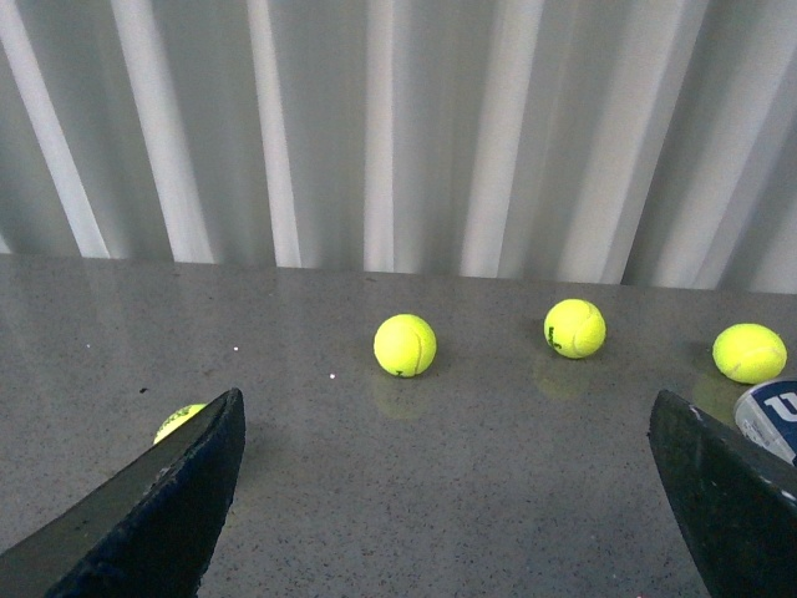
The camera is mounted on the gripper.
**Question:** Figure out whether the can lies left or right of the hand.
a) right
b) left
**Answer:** a

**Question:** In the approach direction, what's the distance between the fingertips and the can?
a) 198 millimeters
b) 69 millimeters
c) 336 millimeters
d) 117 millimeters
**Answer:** a

